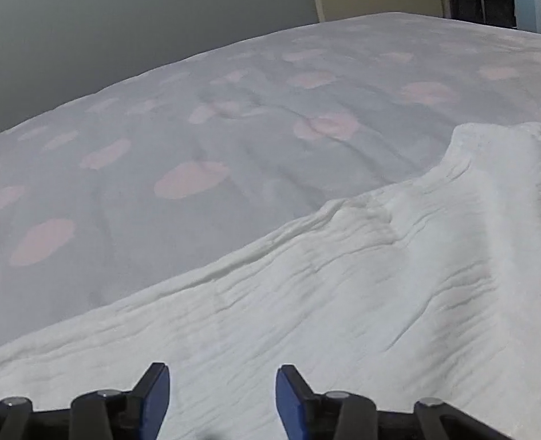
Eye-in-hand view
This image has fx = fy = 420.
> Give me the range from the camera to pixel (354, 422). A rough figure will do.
Estimated at 3 in.
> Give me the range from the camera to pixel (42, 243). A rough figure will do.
Estimated at 13 in.
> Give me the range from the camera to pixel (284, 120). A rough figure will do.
Estimated at 18 in.
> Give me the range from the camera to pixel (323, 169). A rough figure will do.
Estimated at 14 in.
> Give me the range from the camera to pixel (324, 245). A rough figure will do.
Estimated at 11 in.
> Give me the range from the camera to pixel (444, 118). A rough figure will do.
Estimated at 16 in.
